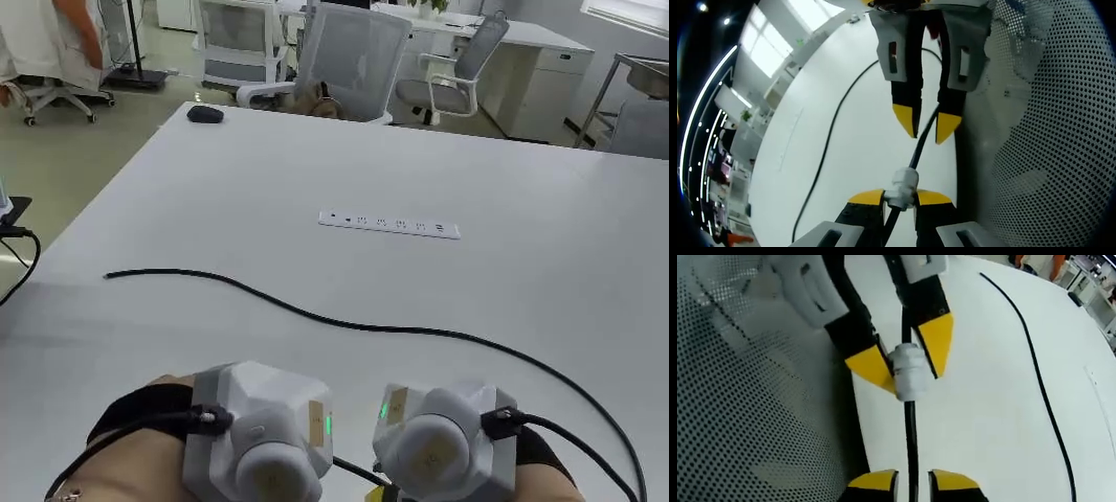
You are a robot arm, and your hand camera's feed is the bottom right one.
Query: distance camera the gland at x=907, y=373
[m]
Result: about 0.106m
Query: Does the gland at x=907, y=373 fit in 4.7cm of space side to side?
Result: yes
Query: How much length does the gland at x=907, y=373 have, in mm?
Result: about 33mm
